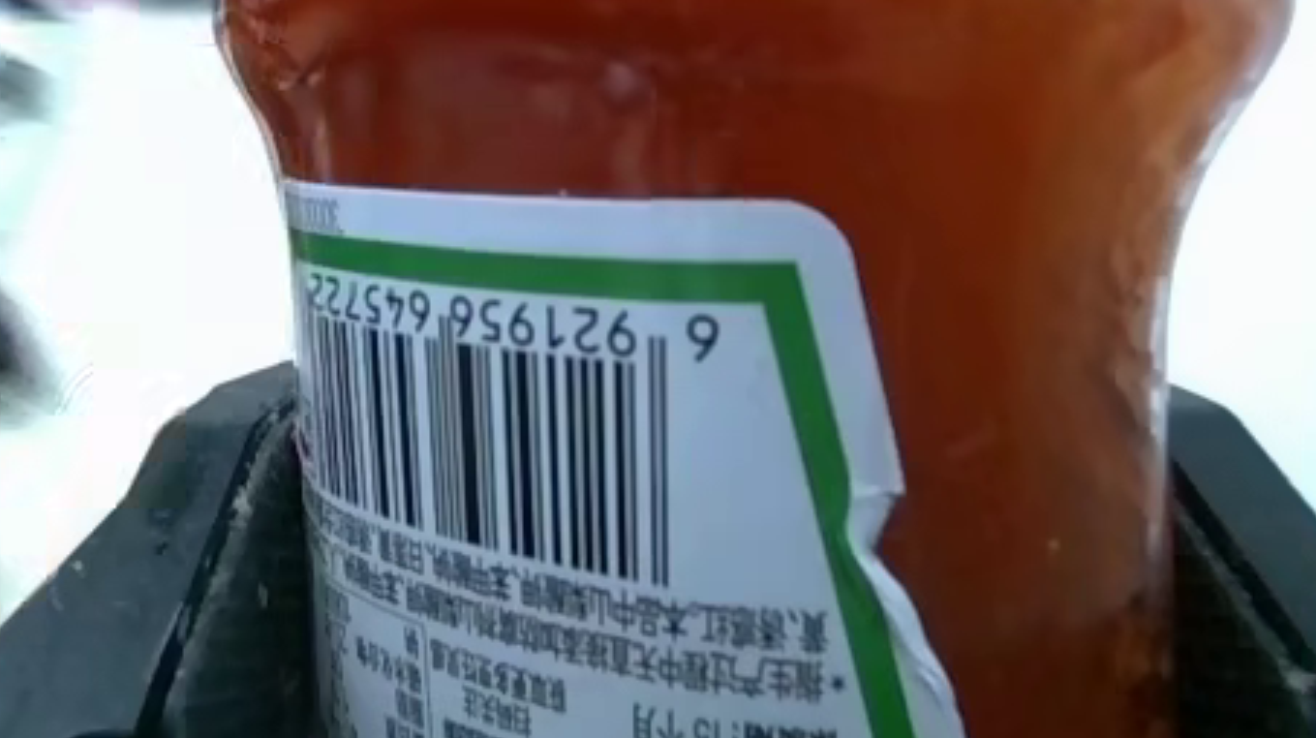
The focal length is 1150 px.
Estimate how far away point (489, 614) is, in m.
0.063
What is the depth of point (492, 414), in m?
0.062
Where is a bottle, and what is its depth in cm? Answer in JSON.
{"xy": [748, 306], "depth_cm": 5.7}
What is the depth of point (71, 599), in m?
0.066
